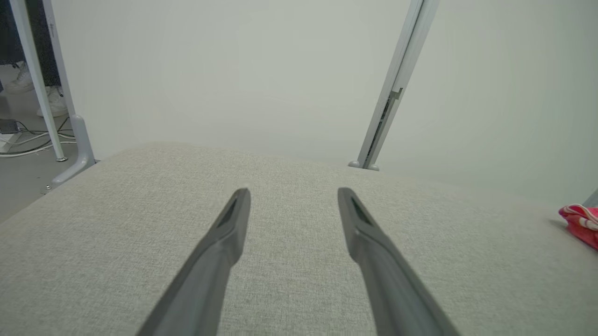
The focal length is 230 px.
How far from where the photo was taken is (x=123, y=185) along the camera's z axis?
0.970 feet

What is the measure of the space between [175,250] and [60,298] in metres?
0.087

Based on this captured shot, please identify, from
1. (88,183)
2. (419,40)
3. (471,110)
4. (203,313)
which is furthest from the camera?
(471,110)

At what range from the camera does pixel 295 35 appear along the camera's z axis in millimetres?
648

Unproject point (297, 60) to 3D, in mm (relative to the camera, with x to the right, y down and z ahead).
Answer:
(-3, -356, 681)

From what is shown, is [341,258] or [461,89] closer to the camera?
[341,258]

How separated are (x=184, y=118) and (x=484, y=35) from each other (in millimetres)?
957

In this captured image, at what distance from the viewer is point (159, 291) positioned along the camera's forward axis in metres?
0.181

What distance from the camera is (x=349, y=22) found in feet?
2.065

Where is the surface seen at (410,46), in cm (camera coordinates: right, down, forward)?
(32.6, -39.0, 65.5)

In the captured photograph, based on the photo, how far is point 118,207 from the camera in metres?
0.259

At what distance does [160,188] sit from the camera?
30.0 cm

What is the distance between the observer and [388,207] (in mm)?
341

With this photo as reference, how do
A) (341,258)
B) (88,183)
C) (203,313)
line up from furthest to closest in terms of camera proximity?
(88,183), (341,258), (203,313)

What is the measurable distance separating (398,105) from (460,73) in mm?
200

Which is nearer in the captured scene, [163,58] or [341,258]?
[341,258]

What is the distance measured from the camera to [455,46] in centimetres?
64.7

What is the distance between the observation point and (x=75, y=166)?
0.813m

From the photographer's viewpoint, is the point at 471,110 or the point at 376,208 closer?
the point at 376,208

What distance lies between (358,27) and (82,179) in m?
0.717

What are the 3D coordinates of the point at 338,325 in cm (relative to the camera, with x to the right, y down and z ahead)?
(3.2, 11.8, 18.2)

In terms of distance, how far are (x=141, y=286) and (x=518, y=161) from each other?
45.32 inches

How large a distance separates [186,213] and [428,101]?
77.5 centimetres
